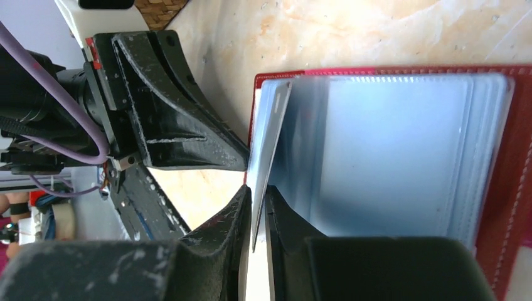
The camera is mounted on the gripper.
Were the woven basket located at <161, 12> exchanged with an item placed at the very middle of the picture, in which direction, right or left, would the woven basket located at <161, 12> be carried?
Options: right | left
right

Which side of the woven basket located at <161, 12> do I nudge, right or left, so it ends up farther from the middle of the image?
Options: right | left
right

